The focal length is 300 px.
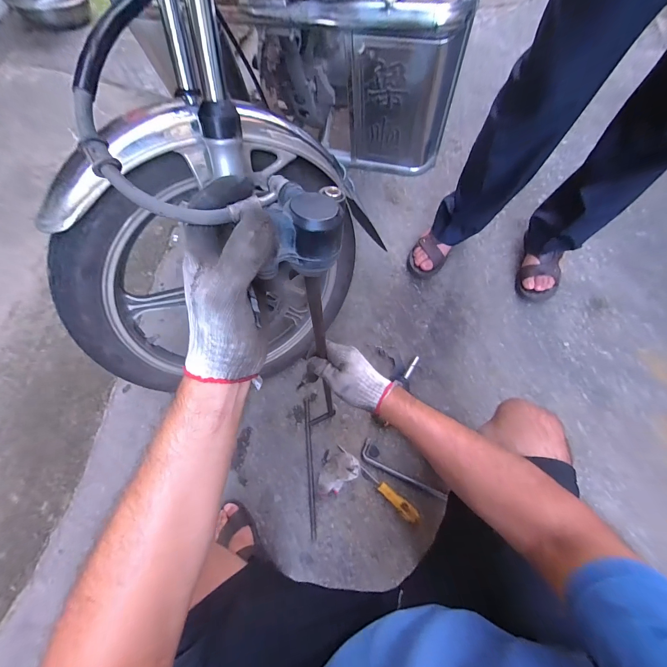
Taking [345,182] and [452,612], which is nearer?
[452,612]

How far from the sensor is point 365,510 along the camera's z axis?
747mm

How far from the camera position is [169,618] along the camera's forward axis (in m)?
0.23

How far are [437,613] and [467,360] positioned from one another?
62.4 cm

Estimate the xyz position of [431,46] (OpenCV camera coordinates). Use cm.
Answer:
(15.6, -45.5, 47.4)

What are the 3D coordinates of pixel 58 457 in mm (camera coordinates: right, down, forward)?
(-781, 354, 849)

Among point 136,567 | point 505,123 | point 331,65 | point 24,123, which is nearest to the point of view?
point 136,567

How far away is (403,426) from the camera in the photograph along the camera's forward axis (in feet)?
1.27

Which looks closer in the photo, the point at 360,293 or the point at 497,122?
the point at 497,122

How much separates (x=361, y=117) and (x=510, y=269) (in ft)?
2.14

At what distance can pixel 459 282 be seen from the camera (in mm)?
953

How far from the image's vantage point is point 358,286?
957 millimetres

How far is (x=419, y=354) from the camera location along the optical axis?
868mm

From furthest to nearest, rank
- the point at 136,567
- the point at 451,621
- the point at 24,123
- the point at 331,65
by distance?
the point at 24,123, the point at 331,65, the point at 451,621, the point at 136,567

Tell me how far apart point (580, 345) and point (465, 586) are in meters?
0.73

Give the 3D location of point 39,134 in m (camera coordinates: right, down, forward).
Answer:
(-1.278, -0.863, 1.297)

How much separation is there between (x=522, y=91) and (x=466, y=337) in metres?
0.56

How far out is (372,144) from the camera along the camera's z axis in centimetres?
67.4

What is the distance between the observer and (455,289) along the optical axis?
0.94 m

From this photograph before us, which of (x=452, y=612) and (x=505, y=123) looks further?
(x=505, y=123)

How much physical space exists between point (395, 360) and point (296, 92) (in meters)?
0.70

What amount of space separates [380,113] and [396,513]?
0.90 meters

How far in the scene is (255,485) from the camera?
0.79m
